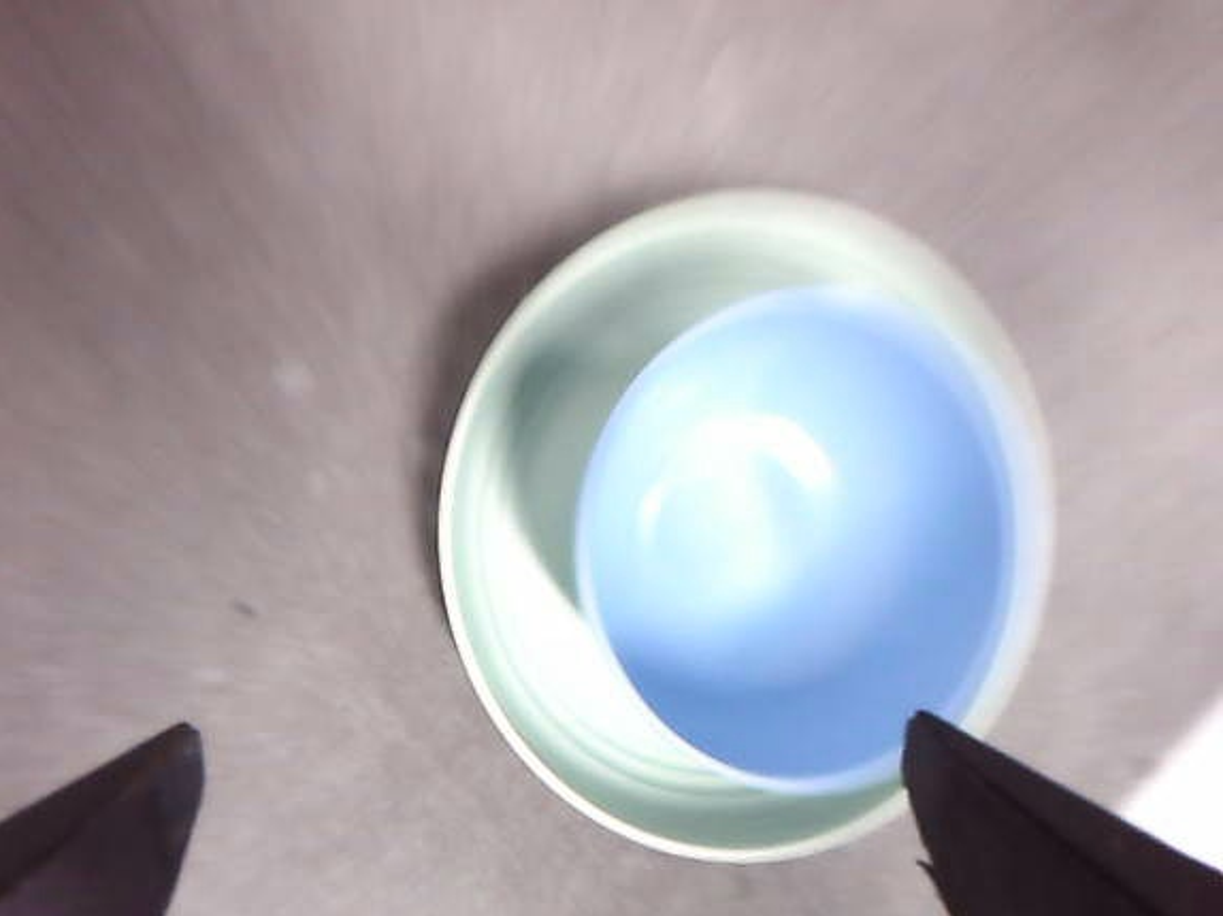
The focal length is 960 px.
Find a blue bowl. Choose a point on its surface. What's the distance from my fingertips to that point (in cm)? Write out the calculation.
Where the fingertips would meet: at (565, 744), depth ≈ 12.3 cm
Blue bowl: at (793, 527), depth ≈ 31.4 cm
Ahead = object depth - fingertip depth = 31.4 - 12.3 = 19.1 cm
Right of the fingertips ≈ 7.6 cm
Down from the fingertips ≈ -2.5 cm
Total distance = √(ahead² + right² + down²) = √(19.1² + 7.6² + (-2.5)²) = 20.7 cm
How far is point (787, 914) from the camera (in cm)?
32.3
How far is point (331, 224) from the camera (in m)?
0.281
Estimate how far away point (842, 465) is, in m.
0.309
